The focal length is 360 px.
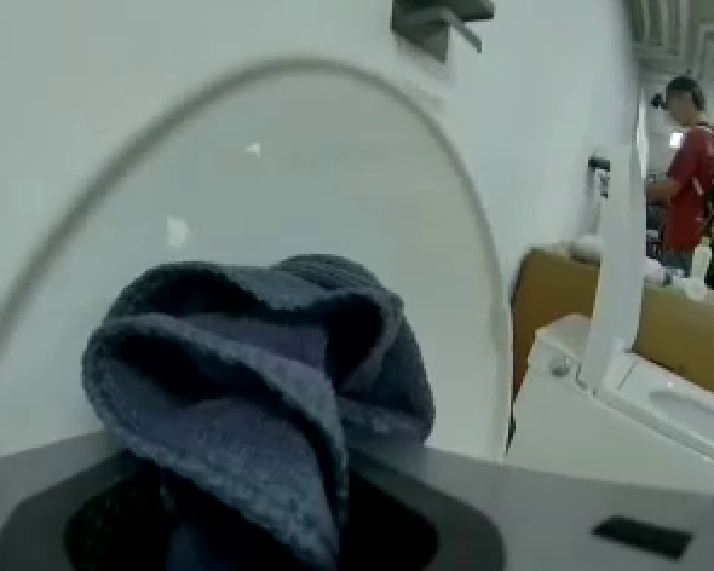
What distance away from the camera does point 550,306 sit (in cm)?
121.4

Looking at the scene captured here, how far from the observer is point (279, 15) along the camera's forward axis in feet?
1.16

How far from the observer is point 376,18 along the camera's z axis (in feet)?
1.53

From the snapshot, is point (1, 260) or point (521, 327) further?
point (521, 327)

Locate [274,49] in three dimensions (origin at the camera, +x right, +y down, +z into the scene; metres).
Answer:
(-0.081, -0.273, 0.364)

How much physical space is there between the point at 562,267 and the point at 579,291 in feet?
0.30

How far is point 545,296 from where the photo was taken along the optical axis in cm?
122.3

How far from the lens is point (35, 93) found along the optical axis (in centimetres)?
20.0

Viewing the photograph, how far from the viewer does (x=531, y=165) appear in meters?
1.09

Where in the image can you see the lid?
(291, 180)

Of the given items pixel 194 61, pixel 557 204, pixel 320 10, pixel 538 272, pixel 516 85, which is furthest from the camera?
pixel 557 204

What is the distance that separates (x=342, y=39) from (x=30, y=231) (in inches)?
17.59

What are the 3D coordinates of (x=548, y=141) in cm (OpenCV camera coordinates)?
(65.9, -45.6, 117.2)

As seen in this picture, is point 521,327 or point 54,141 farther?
point 521,327

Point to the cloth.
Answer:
[265, 376]

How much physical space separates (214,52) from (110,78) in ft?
0.38

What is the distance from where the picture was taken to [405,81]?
553mm

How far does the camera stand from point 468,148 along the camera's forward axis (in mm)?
764
